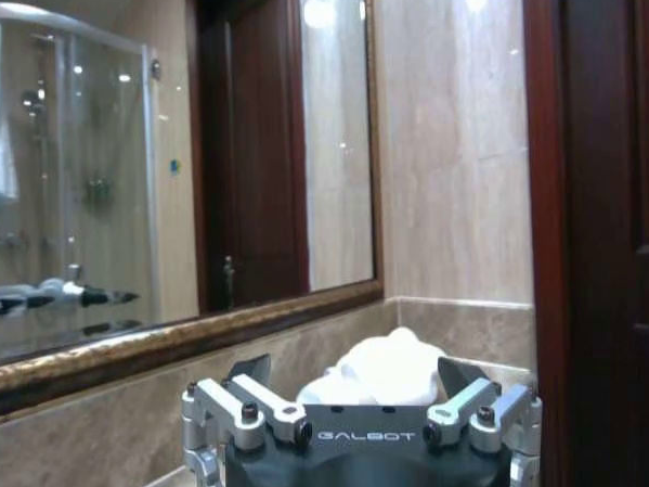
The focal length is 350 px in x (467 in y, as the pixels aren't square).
(1) Need the farther of point (96,463) and point (301,114) from the camera.
Solution: Point (301,114).
(2) Which is the closer of the two, point (547,468) or point (324,37)?
Solution: Point (547,468).
(3) What's the distance to point (89,373) from the camera position?
Solution: About 18.6 in.
(4) Camera distance of point (270,445)?
Solution: About 4.9 in.
(5) Please estimate how far point (270,445) lies from point (547,468).
Solution: About 36.2 in.
(6) Check: point (274,55) nearer than 33 in to camera? (yes/no)
Solution: No.
(7) Can you measure point (96,463) to point (301,114)?
Solution: About 42.6 in.
